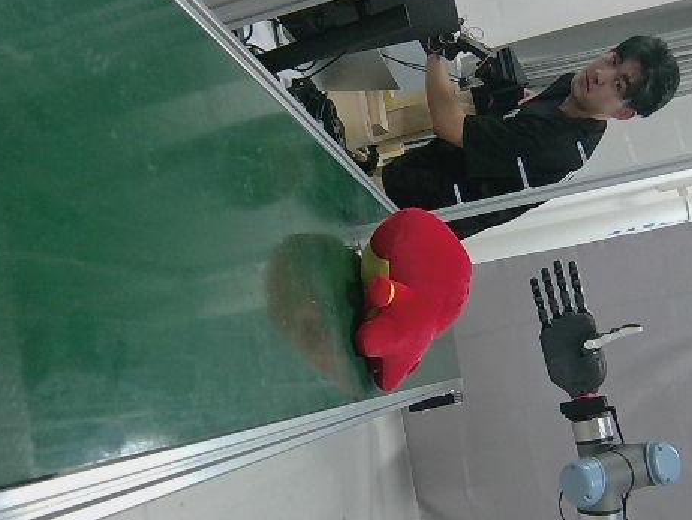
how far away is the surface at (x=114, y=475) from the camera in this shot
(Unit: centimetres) 25.9 centimetres or so.
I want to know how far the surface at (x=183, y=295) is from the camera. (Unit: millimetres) Roughly 340 millimetres from the viewpoint.
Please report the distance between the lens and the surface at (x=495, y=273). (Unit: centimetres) About 172.3 centimetres from the camera.
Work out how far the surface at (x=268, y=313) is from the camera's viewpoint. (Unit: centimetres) 44.7 centimetres or so.
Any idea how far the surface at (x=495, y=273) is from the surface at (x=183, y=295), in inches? ~57.3 inches
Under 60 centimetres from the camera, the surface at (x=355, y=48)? No
